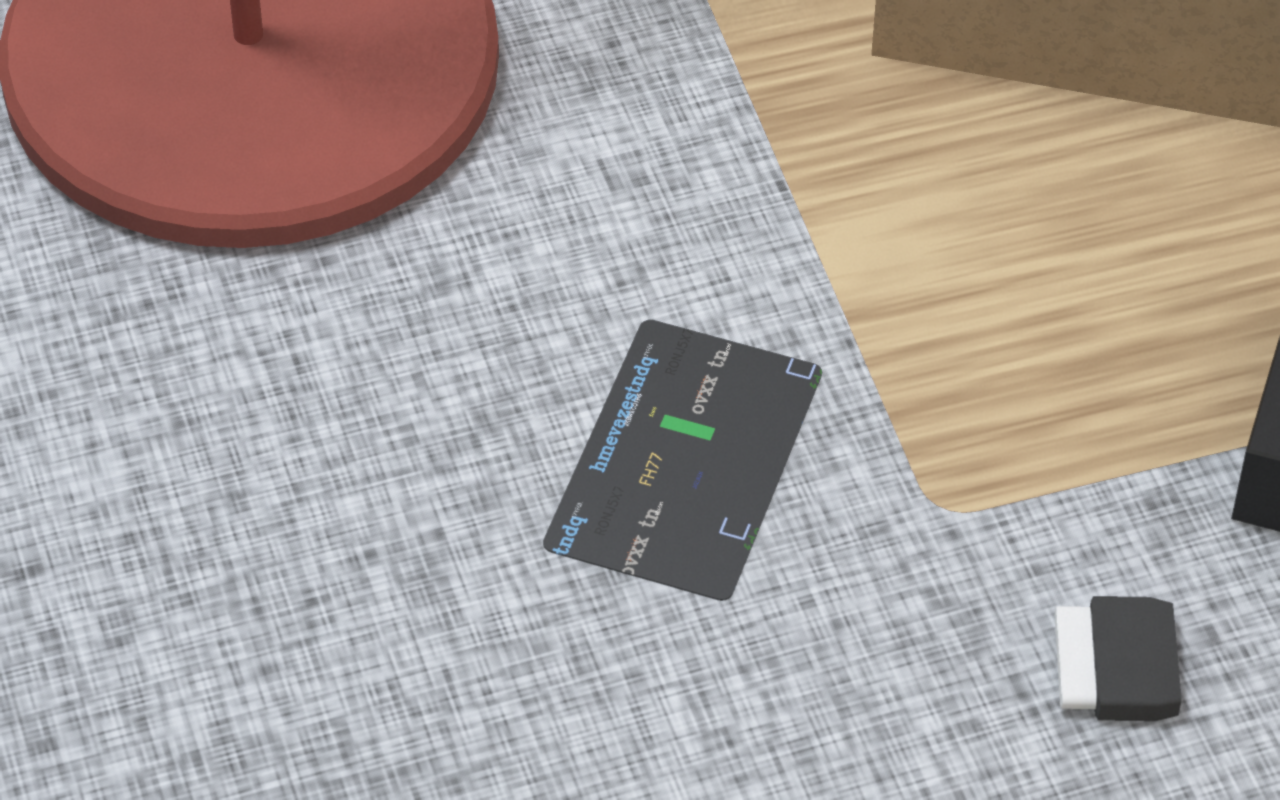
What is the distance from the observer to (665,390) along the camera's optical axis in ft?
3.515

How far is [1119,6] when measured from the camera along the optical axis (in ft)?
3.651

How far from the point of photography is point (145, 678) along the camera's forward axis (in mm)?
1011

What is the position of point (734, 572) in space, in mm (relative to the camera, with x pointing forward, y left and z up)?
(1032, -25, -46)

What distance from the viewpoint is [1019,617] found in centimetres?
102.5

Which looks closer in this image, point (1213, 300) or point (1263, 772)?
point (1263, 772)

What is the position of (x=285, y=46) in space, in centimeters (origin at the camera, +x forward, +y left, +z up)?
(113.4, 10.5, 10.5)

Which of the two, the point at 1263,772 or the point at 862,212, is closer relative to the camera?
the point at 1263,772

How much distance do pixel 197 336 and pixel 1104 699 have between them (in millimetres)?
277

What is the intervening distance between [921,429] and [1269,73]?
158 mm

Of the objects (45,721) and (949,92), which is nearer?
(45,721)

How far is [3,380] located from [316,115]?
12.2 centimetres

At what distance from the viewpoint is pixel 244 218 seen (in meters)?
1.093

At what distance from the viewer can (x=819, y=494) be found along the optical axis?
3.445 feet

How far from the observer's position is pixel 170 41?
113.5 centimetres

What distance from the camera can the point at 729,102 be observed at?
44.91 inches

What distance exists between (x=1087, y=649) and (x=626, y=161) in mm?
216
